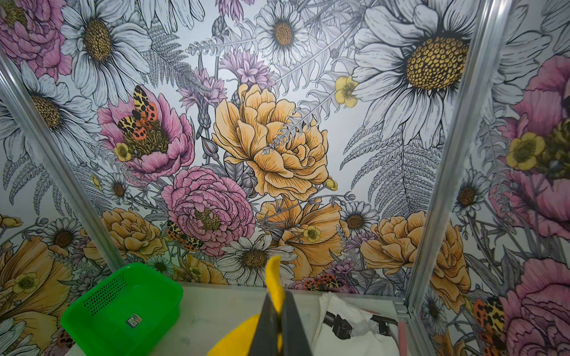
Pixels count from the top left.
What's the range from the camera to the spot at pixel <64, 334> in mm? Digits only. 710
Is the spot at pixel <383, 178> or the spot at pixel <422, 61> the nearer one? spot at pixel <422, 61>
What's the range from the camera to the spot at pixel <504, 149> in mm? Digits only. 370
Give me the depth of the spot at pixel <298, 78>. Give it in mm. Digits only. 485
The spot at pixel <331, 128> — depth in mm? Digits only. 521
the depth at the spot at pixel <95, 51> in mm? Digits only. 531
